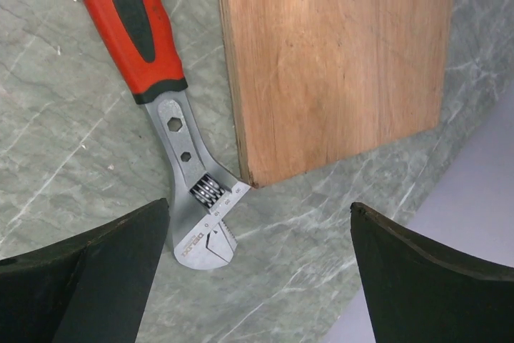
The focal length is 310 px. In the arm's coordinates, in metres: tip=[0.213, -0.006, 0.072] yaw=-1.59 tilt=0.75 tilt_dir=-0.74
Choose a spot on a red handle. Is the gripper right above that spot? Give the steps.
Red handle: pixel (131, 21)
Going straight down, the gripper lands at: (212, 173)
Gap right in the image: about -0.037 m
Gap up in the image: about 0.085 m
Image right, in the arm's axes = (cos(yaw), sin(yaw)) = (cos(-1.59), sin(-1.59)) = (-0.019, -1.000)
Image up, in the arm's axes = (-sin(yaw), cos(yaw)) = (1.000, -0.019)
Move = gap right * image right + gap up * image up = -0.037 * (-0.019, -1.000) + 0.085 * (1.000, -0.019) = (0.086, 0.035) m
Goal = tip + move = (0.213, -0.006) + (0.086, 0.035) = (0.299, 0.029) m
Length of the move = sqrt(0.086^2 + 0.035^2) = 0.093 m
Lined up (within 0.02 m)? 0.093 >= 0.02, so no
